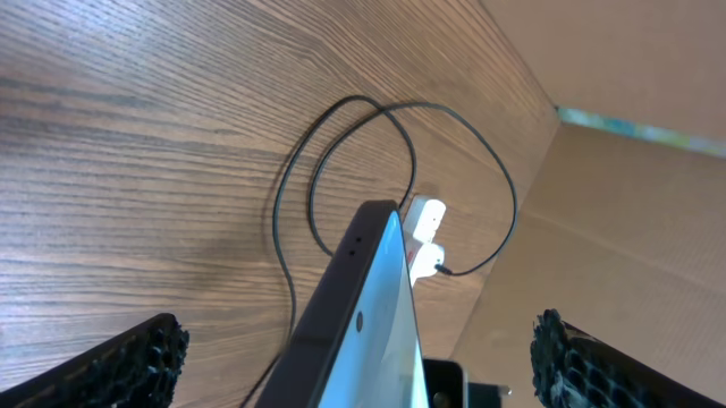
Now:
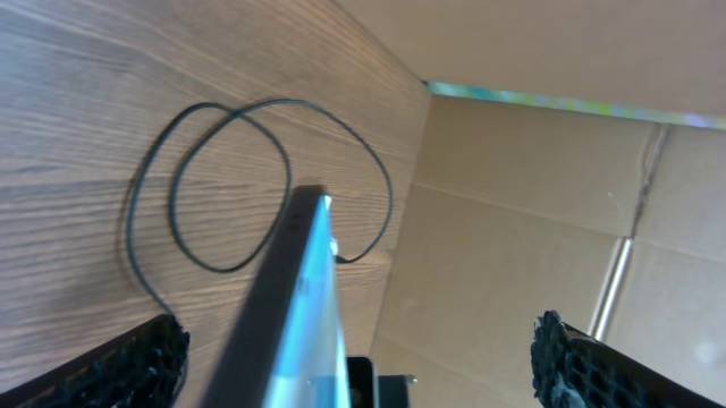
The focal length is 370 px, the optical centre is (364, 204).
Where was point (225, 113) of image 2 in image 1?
[373, 108]
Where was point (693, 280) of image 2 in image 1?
out of view
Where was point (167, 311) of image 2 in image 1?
[289, 281]
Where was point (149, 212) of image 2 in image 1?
[294, 187]
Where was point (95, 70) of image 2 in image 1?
[285, 53]
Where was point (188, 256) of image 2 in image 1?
[313, 235]
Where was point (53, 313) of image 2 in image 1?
[207, 259]
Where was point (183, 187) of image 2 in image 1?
[324, 170]
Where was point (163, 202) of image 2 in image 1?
[307, 180]
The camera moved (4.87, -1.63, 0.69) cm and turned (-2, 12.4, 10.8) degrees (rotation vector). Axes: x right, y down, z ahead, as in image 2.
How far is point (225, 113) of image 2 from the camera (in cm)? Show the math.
In image 1: (373, 108)
Lens distortion: small
Without the rotation = (373, 108) rotated by (2, -12.4, -10.8) degrees = (272, 99)
Shift in x = 272 - 225 = 47 px
Pixels from centre = 272 - 364 = -92 px
Depth = (focal length × move right - pixels from centre × move ahead) / shift = (370 × 4.87 - (-92) × 0.69) / 47 = (1801.9 - (-63.48)) / 47 = 1865.38 / 47 = 39.7 cm
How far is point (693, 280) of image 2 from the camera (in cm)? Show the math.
In image 1: out of view, so can't triangulate
Depth by eye ≈ 61.4 cm
